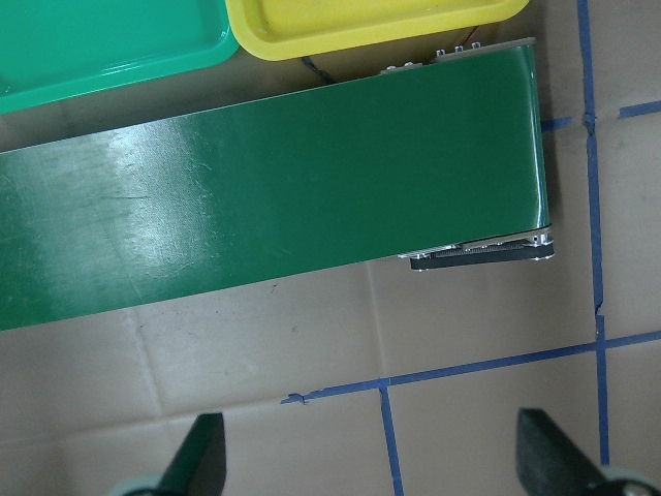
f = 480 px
Say whether the green tray near 65,49 is less than 70 centimeters from the pincer tips. Yes or no?
yes
Need to know: does aligning with the yellow tray near 276,30 require a leftward move of the jaws? Yes or no?
yes
how much up/down does the arm need to go, in the tool frame, to face the yellow tray near 276,30 straight on
It's 23.0 centimeters up.
